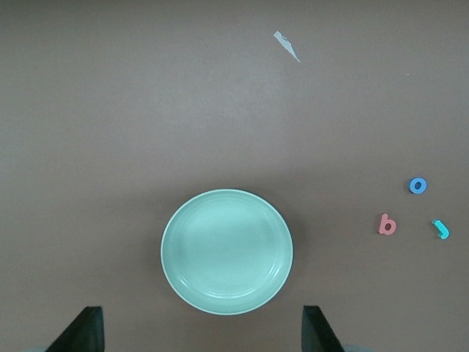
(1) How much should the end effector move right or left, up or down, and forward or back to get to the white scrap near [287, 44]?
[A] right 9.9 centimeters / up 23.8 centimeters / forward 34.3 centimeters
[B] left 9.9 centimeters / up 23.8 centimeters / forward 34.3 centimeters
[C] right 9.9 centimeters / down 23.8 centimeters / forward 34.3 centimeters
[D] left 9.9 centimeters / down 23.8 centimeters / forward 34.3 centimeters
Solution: [A] right 9.9 centimeters / up 23.8 centimeters / forward 34.3 centimeters
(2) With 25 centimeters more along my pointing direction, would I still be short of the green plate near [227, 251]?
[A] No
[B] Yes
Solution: [B] Yes
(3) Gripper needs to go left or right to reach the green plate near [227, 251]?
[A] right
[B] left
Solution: [A] right
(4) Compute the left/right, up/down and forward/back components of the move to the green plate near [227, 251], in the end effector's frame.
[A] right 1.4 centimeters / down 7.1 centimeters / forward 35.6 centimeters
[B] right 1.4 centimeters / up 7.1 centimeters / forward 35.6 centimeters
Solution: [A] right 1.4 centimeters / down 7.1 centimeters / forward 35.6 centimeters
